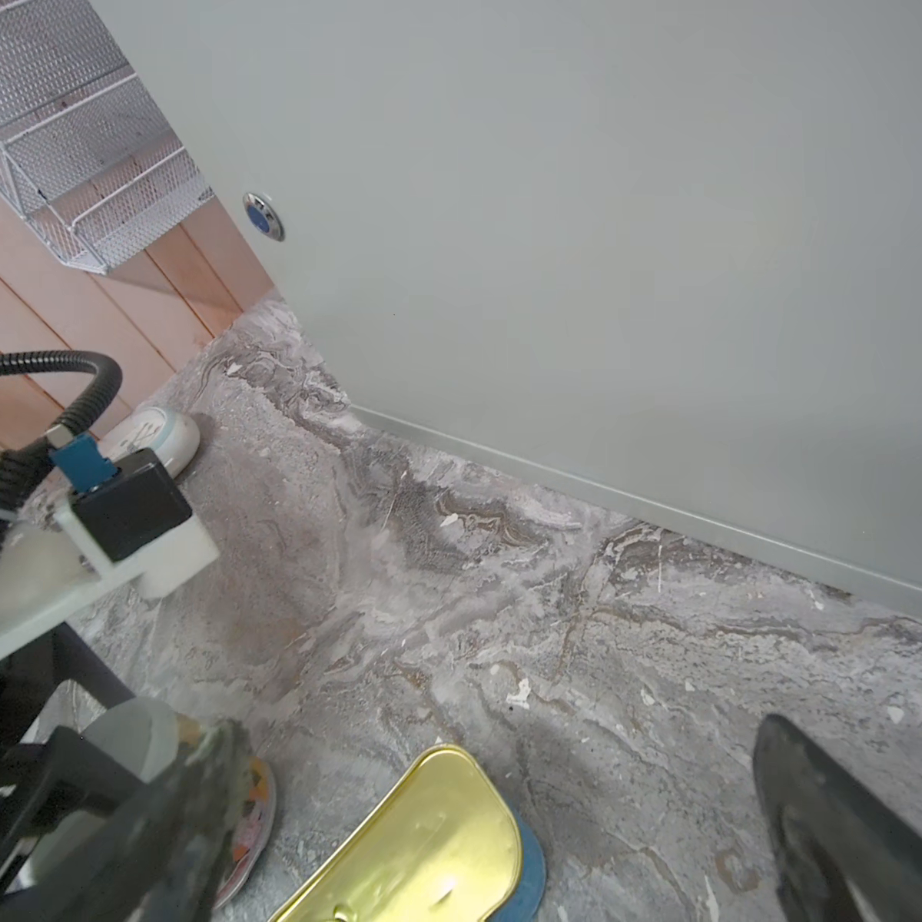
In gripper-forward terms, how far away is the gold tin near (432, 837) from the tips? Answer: 45 millimeters
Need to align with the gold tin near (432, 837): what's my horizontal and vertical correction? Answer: left by 20 millimeters, down by 111 millimeters
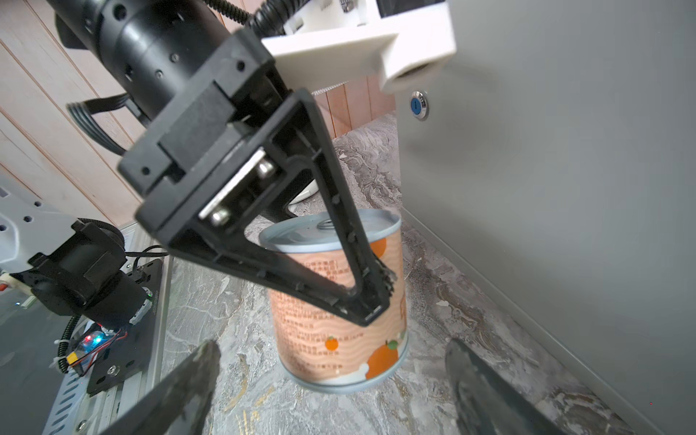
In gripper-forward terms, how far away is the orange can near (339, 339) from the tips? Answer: 7 millimeters
